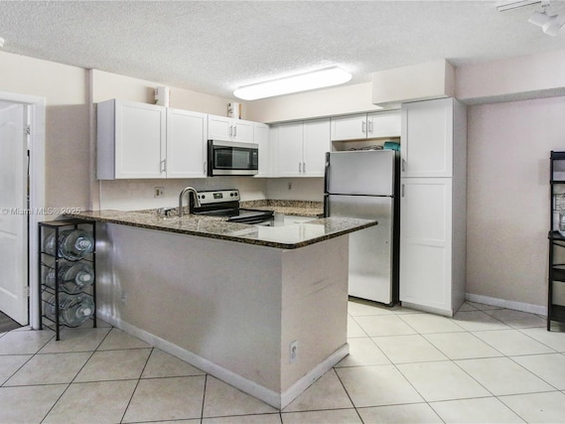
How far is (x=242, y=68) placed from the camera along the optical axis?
344 centimetres

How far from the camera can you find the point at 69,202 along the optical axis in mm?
3349

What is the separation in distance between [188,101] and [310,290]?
2.88m

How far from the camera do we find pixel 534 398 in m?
2.25

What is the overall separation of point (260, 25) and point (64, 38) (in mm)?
1437

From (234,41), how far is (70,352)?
2.61 meters

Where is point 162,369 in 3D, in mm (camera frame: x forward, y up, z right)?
(2527, -1065, -811)

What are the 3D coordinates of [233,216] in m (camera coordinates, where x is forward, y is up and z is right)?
(4.26, -0.06, -0.55)

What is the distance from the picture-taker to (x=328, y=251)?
253 centimetres

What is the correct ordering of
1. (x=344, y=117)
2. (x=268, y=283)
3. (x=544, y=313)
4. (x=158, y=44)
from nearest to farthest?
(x=268, y=283), (x=158, y=44), (x=544, y=313), (x=344, y=117)

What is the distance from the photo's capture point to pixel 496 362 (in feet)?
8.84

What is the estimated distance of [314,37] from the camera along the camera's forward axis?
2.71m

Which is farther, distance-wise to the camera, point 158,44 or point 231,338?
point 158,44

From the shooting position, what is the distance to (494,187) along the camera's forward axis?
3810 mm

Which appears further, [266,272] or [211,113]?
[211,113]

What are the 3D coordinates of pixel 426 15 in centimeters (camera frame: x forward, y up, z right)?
(239, 123, 90)

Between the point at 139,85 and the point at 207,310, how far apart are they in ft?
8.18

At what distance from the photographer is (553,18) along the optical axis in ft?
7.19

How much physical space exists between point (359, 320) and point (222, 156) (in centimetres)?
225

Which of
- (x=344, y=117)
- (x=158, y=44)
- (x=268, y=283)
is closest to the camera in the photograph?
(x=268, y=283)

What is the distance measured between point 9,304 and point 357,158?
12.0 ft

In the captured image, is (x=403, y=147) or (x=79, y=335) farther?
(x=403, y=147)

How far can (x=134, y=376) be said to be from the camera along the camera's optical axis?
2.43 metres
